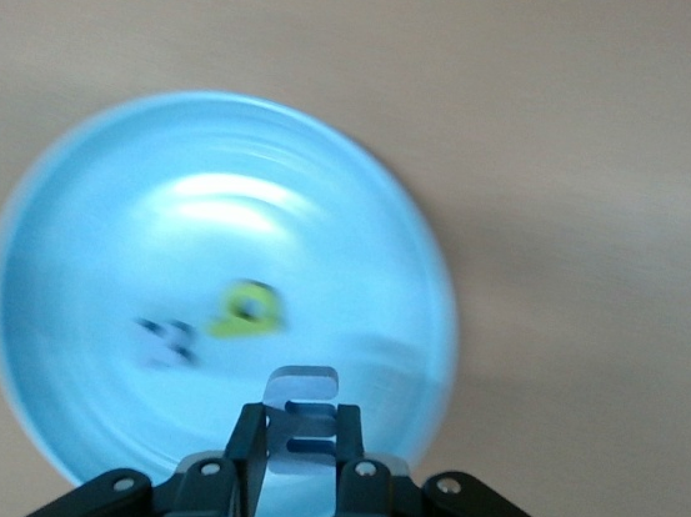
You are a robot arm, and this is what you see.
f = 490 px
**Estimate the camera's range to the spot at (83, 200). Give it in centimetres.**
Roughly 20.4 cm from the viewpoint.

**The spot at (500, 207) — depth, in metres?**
Somewhere near 0.211 m.

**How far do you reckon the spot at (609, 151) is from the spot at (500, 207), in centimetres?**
Close to 5.0 cm.

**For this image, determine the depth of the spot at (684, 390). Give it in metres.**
It's about 0.220 m away.

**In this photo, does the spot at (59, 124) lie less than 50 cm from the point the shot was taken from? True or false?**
true

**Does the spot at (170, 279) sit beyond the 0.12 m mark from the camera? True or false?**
true

